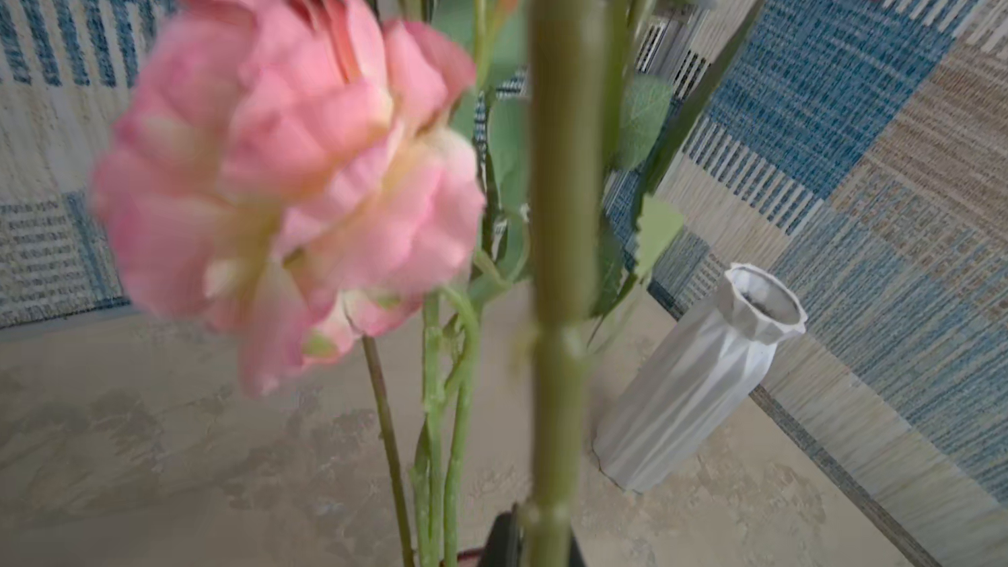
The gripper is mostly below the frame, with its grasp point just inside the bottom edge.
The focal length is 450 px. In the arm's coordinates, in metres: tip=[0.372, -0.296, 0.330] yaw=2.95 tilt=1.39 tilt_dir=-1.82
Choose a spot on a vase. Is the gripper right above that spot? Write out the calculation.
Vase: at (710, 363)
Where the gripper would land: below the picture
Error right in the picture: about 0.190 m
Error up in the picture: about 0.205 m
Picture right, in the arm's axes = (cos(yaw), sin(yaw)) = (cos(2.95), sin(2.95)) = (-0.982, 0.190)
Picture up, in the arm's axes = (-sin(yaw), cos(yaw)) = (-0.190, -0.982)
Move = error right * picture right + error up * picture up = 0.190 * (-0.982, 0.190) + 0.205 * (-0.190, -0.982) = (-0.226, -0.165) m
New position = tip + move = (0.372, -0.296) + (-0.226, -0.165) = (0.146, -0.461) m
Distance to move = sqrt((-0.226)^2 + (-0.165)^2) = 0.280 m
Lined up (within 0.02 m)? 0.280 >= 0.02, so no
